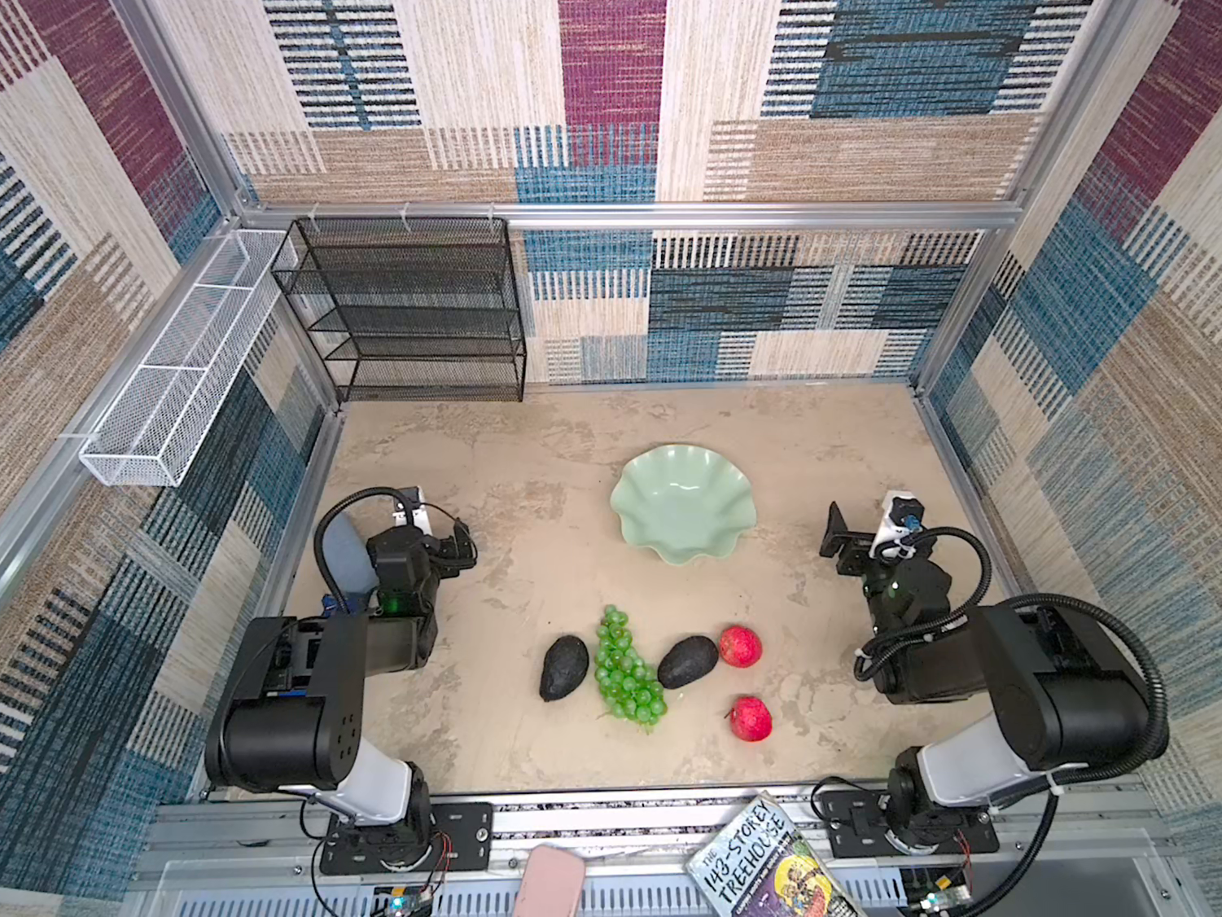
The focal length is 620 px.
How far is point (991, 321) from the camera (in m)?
1.056
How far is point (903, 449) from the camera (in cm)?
114.3
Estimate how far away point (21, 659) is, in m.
0.602
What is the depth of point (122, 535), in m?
0.730
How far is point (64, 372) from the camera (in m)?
0.656
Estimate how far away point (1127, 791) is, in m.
0.791
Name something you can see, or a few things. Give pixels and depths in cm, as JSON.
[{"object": "pink phone", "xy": [554, 881], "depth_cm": 70.1}, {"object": "treehouse book", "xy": [759, 864], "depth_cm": 70.9}, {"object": "black wire shelf rack", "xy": [397, 309], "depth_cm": 112.5}]
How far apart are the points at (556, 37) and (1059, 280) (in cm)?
78.1
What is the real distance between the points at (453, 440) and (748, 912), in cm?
84.0
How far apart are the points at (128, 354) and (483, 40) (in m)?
0.581
